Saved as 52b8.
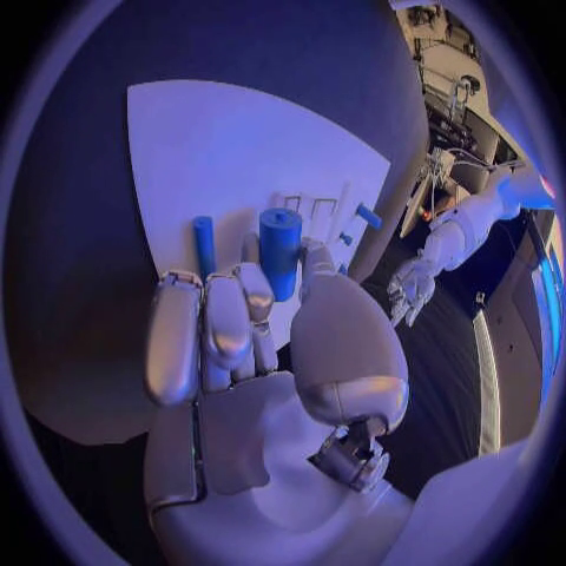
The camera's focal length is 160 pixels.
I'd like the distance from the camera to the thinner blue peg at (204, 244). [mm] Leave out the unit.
105
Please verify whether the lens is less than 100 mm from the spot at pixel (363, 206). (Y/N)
N
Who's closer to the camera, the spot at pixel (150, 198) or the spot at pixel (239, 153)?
spot at pixel (150, 198)
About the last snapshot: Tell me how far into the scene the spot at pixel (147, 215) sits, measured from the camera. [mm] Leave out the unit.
80
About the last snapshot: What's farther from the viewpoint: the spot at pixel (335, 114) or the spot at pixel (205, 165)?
spot at pixel (335, 114)
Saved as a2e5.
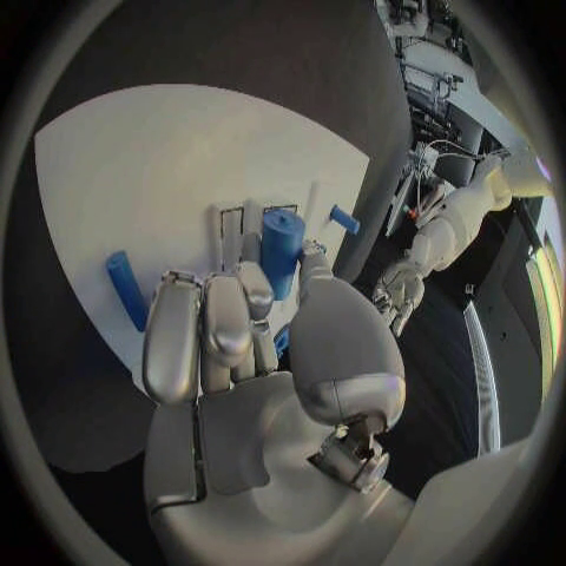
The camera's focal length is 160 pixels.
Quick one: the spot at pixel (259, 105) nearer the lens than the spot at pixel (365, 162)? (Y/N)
Y
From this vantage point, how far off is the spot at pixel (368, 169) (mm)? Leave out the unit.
259
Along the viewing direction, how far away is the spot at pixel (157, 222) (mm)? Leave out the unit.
83
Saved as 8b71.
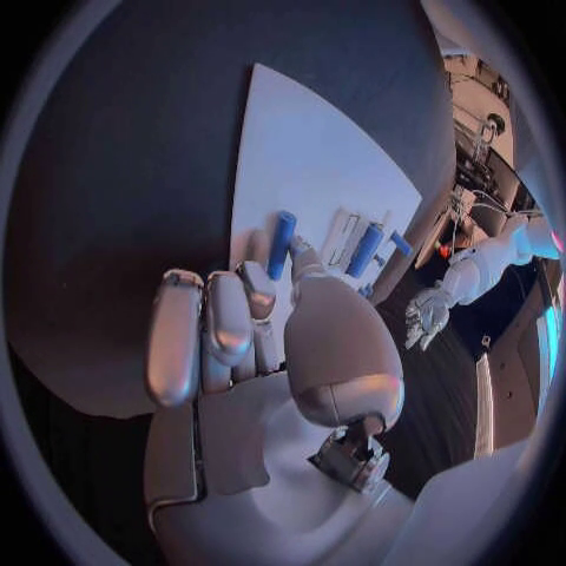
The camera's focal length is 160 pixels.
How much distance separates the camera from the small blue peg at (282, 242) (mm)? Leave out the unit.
123
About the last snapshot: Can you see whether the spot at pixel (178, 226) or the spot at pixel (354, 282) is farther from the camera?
spot at pixel (354, 282)
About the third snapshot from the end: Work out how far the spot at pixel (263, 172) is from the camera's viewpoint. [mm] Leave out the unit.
121
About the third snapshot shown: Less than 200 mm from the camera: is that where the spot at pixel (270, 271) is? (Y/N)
Y
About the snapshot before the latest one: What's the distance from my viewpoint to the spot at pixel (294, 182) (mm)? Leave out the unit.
150
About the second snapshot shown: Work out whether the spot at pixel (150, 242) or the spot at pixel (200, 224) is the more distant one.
spot at pixel (200, 224)
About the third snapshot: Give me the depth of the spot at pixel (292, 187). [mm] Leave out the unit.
114
